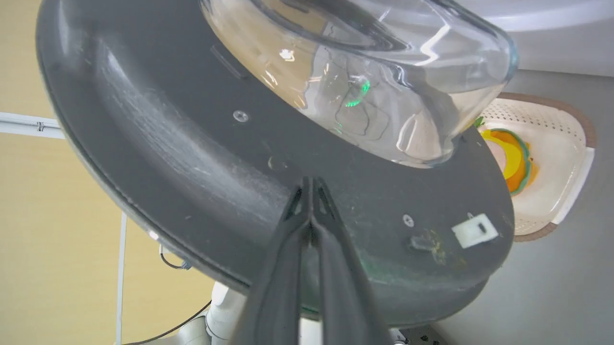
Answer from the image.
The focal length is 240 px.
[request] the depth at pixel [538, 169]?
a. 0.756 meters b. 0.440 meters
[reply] b
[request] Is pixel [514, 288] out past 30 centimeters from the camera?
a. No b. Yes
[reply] b
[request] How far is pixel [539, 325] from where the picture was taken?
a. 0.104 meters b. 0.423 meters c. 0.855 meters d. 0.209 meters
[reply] b
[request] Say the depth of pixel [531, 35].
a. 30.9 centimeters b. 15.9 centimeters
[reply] a
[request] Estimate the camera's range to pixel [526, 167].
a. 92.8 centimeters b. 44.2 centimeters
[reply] b
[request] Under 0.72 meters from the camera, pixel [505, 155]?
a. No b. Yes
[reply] b
